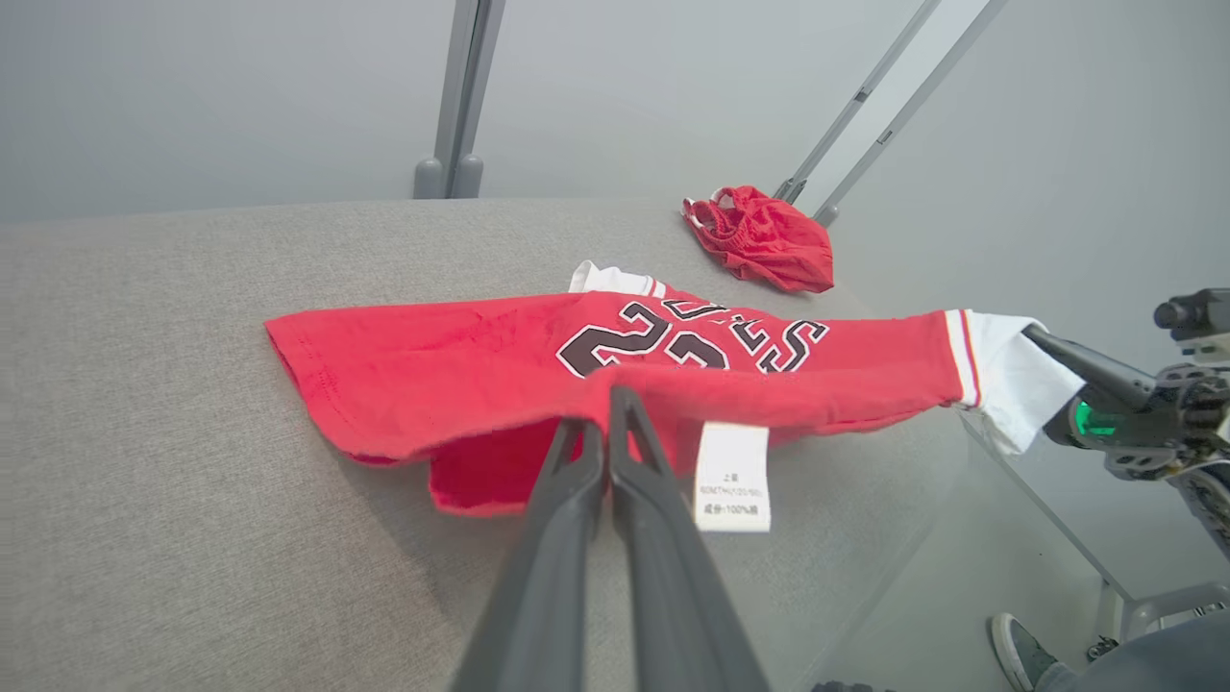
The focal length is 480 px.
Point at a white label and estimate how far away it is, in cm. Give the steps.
Location: (732, 483)
Endpoints: (732, 424), (732, 531)
Apparent size = 531 − 424 = 107 px
Real size ≈ 2.9 cm
Depth = focal length × real size / apparent size = 480 × 2.9 / 107 = 13.0 cm
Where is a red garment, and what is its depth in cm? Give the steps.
Location: (766, 241)
Endpoints: (683, 204), (832, 272)
Apparent size = √((832 − 683)² + (272 − 204)²) = 164 px
Real size ≈ 19.8 cm
Depth = focal length × real size / apparent size = 480 × 19.8 / 164 = 58.0 cm
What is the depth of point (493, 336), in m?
0.327
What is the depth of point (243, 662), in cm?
19.3
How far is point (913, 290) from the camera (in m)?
1.243
